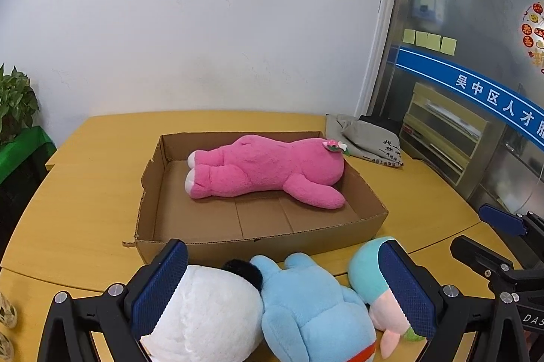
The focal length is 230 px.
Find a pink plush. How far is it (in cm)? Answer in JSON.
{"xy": [302, 168], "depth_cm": 50.7}
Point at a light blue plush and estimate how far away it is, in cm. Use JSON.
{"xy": [316, 323], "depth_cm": 23.0}
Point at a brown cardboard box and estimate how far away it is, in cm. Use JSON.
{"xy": [271, 223], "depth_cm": 45.8}
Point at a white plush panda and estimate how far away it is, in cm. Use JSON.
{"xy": [208, 328], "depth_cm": 18.2}
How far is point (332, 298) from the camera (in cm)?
26.0
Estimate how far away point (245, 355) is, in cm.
19.2
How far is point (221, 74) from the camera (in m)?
0.889
